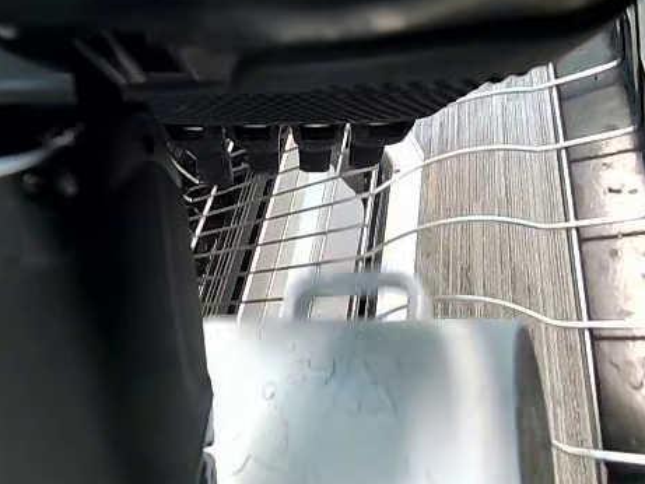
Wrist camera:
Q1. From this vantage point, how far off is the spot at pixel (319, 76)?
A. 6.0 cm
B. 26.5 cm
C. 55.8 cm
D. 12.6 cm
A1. A. 6.0 cm

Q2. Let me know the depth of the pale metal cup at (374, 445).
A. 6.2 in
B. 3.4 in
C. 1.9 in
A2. B. 3.4 in

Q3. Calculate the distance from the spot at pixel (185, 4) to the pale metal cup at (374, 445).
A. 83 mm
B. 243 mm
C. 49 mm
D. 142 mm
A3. A. 83 mm

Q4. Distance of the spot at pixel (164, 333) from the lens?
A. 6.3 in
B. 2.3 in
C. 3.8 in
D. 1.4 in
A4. B. 2.3 in

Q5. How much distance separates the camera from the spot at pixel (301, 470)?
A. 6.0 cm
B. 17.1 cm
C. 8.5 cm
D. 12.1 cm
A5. C. 8.5 cm

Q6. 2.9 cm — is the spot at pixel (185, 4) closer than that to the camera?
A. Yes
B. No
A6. B. No

